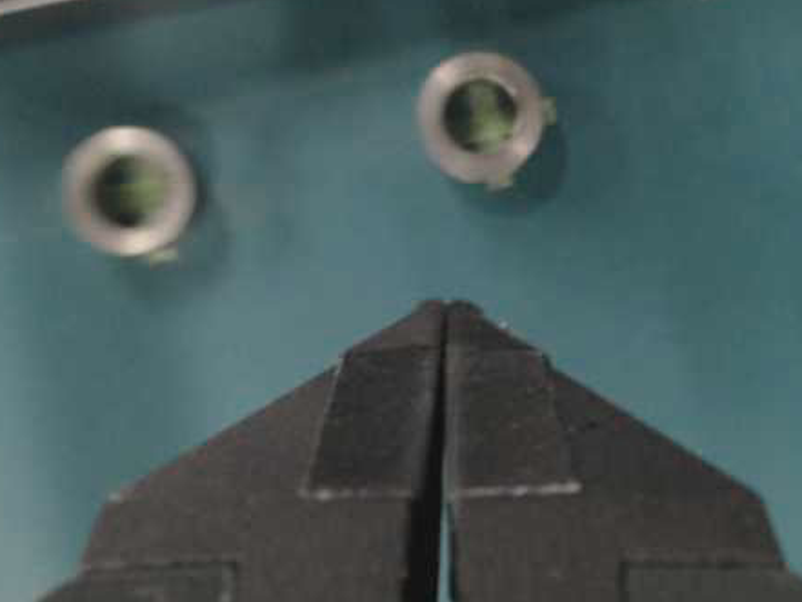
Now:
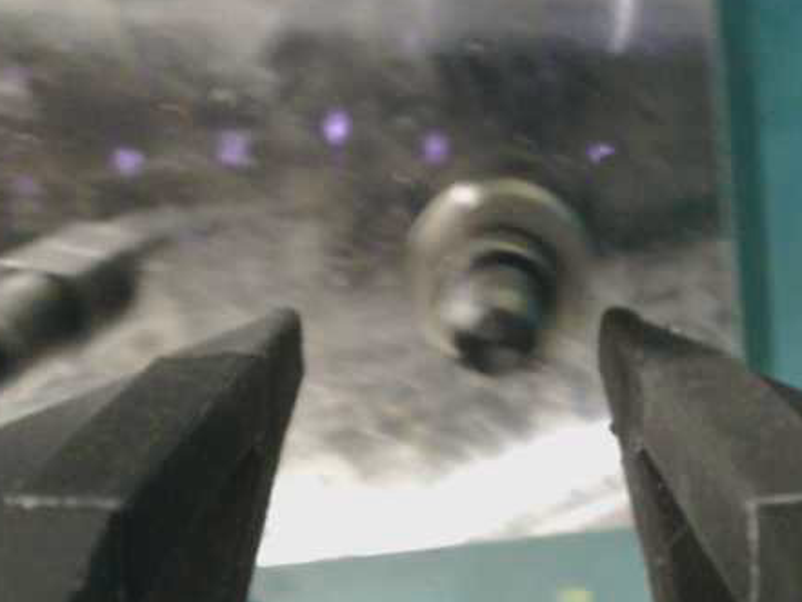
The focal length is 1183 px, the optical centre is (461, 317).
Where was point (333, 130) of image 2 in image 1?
out of view
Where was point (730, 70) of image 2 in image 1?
out of view
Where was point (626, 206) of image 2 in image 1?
out of view
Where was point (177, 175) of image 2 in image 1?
out of view
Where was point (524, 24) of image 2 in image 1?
out of view
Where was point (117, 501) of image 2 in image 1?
on the gripper
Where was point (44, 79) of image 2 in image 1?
out of view
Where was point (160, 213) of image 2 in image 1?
out of view
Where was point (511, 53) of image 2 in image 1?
out of view
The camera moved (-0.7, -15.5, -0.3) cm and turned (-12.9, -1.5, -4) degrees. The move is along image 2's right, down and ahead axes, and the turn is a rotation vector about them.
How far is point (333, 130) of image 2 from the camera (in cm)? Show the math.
Match in image 1: out of view, so can't triangulate
Depth by eye ≈ 18.1 cm
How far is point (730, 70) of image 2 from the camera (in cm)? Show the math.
Match in image 1: out of view, so can't triangulate
Depth by eye ≈ 20.0 cm
